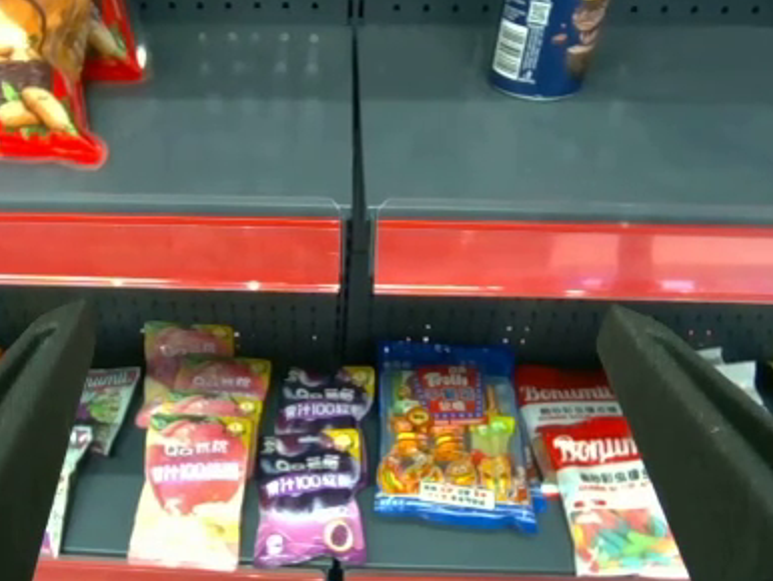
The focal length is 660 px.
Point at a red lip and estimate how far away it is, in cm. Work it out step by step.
Position in the image: (163, 245)
Endpoints: (1, 282), (2, 212)
Span in the image = √((2 − 1)² + (282 − 212)²) = 70 px
Real span ≈ 3.9 cm
Depth = focal length × real span ÷ span in the image = 660 × 3.9 ÷ 70 = 36.8 cm
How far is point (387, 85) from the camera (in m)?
0.470
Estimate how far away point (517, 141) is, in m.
0.409
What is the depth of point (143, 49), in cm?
48.6
